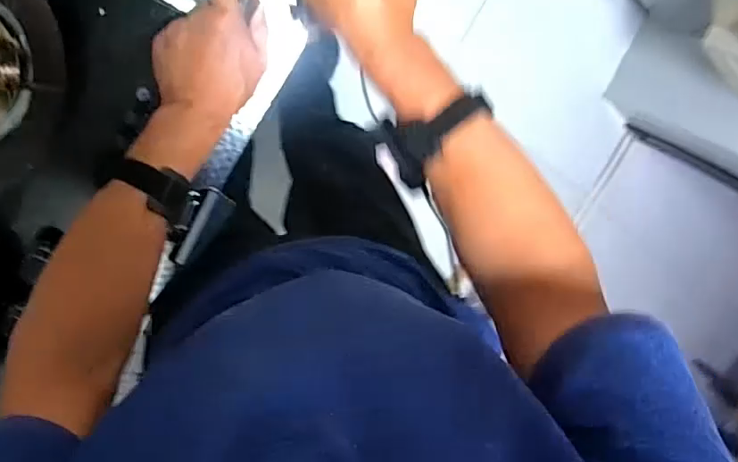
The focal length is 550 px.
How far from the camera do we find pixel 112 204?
36.7 cm

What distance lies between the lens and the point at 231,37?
0.422 meters

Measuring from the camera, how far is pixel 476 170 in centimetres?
39.6

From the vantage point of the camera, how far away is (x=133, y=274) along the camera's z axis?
1.186 feet

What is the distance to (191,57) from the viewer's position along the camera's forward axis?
420mm

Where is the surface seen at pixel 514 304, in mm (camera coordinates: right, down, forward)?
(109, 54, 393)

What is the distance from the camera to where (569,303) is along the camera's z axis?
15.31 inches

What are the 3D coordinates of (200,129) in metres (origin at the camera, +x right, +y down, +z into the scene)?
(-0.134, -0.081, 0.419)

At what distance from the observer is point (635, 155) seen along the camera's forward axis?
1.778m

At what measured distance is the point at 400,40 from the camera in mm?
404

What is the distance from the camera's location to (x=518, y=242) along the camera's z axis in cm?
38.8
